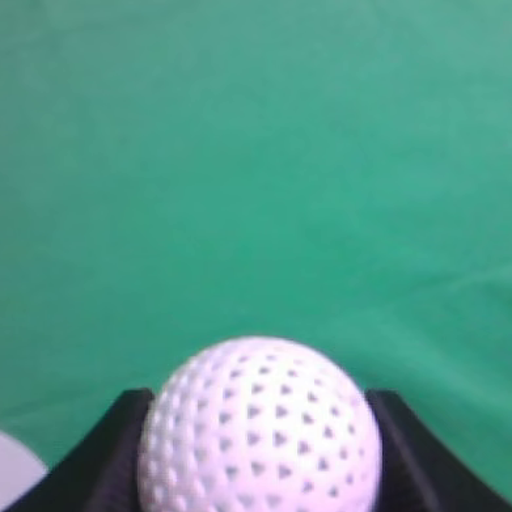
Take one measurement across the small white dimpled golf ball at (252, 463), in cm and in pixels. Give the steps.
Physical size ≈ 3.7 cm
Edges: (141, 436), (376, 495)
Apparent size = sqrt((376 - 141)^2 + (495 - 436)^2) = 242 px
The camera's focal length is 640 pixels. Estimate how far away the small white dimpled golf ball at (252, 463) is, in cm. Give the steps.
Distance from the camera = focal length * physical size / apparent size = 640 * 3.7 / 242 = 9.8 cm
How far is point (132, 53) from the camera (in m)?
0.29
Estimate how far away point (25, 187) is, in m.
0.30
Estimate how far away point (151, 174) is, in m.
0.30
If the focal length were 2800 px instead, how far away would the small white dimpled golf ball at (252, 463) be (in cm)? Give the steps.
Distance from the camera = focal length * physical size / apparent size = 2800 * 3.7 / 242 = 42.8 cm
